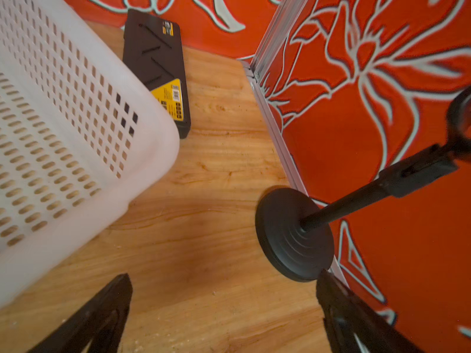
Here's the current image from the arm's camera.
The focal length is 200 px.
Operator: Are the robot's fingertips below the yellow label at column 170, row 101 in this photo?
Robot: yes
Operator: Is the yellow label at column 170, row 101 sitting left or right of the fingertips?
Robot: left
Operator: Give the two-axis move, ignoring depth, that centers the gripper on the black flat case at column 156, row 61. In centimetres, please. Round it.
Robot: left by 11; up by 9
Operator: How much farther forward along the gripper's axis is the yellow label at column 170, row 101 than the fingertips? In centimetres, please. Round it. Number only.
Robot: 22
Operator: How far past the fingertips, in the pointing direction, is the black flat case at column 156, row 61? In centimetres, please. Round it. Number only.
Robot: 27
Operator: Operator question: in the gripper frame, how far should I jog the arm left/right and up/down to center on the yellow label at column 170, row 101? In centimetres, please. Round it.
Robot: left by 8; up by 5
